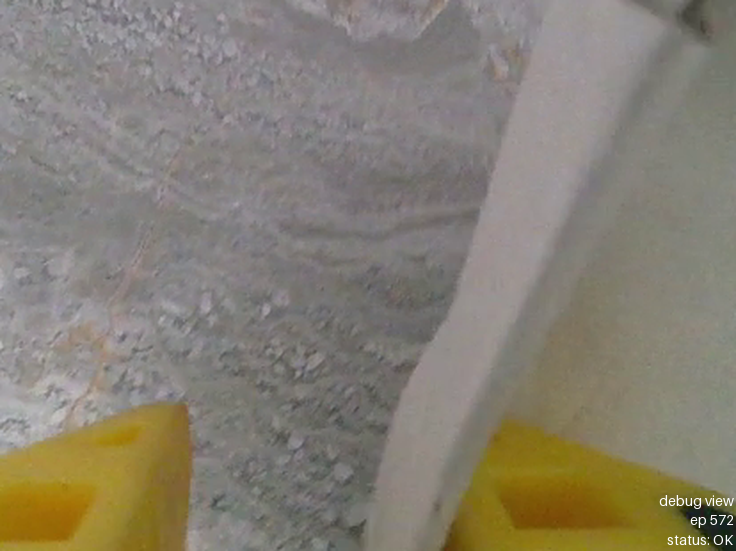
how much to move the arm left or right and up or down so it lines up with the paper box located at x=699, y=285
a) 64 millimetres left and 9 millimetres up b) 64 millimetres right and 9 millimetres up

b

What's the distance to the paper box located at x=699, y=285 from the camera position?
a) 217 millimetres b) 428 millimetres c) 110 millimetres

c

